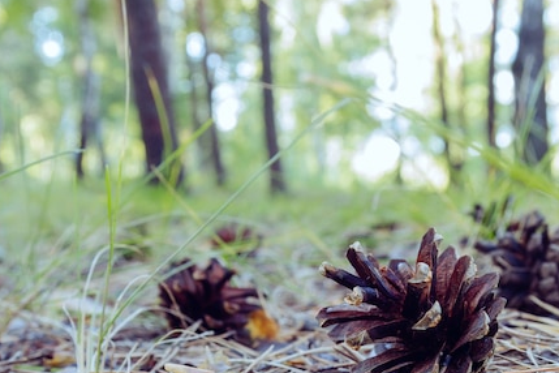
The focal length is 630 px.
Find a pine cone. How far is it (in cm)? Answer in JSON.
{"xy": [415, 318], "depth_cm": 17.7}
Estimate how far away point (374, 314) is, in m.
0.177
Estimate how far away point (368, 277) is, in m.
0.179
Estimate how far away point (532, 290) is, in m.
0.256
